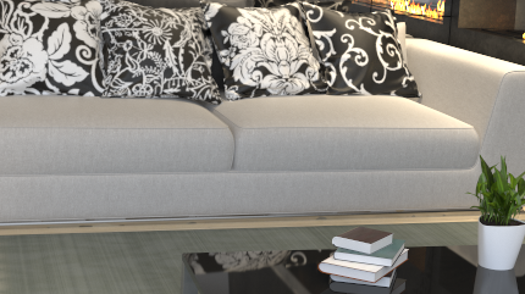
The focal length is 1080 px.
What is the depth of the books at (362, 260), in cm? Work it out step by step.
Endpoints: (321, 260), (406, 260)
True size ≈ 26.3 cm
Apparent size = 406 − 321 = 85 px
Depth = focal length × true size ÷ apparent size = 1080 × 26.3 ÷ 85 = 334.2 cm
